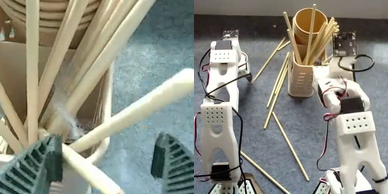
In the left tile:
Who's farther from the camera here, pixel (191, 183) or pixel (127, 152)? -> Pixel (127, 152)
Let me know the depth of pixel (119, 166). -> About 28.8 cm
Tell me whether pixel (169, 23) is closer to the camera than pixel (38, 149). Reply YES or NO. -> NO
Give me the depth of pixel (128, 87). -> About 33.5 cm
Tell me the distance from the viewpoint to pixel (140, 61). -> About 35.4 cm
Work out how far pixel (169, 23) is from pixel (127, 152). -> About 18.7 cm
